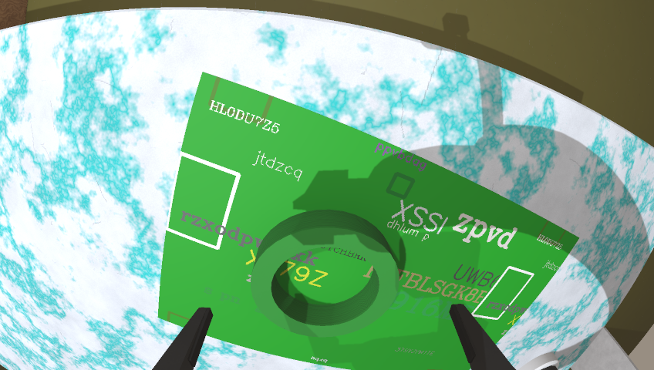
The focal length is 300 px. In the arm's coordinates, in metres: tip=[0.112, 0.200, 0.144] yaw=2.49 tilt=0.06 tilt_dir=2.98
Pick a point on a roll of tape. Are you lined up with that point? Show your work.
Roll of tape: pixel (324, 235)
Going straight down, the gripper lands at: (324, 233)
Gap right in the picture ~ 0.000 m
Gap up in the picture ~ -0.001 m
Picture right, in the arm's axes = (cos(yaw), sin(yaw)) = (cos(2.49), sin(2.49)) = (-0.795, 0.606)
Picture up, in the arm's axes = (-sin(yaw), cos(yaw)) = (-0.606, -0.795)
Move = gap right * picture right + gap up * picture up = 0.000 * (-0.795, 0.606) + (-0.001) * (-0.606, -0.795) = (0.001, 0.001) m
Goal = tip + move = (0.112, 0.200) + (0.001, 0.001) = (0.113, 0.201) m
Distance to move = sqrt(0.001**2 + 0.001**2) = 0.001 m
Lined up (within 0.02 m)? 0.001 < 0.02, so yes
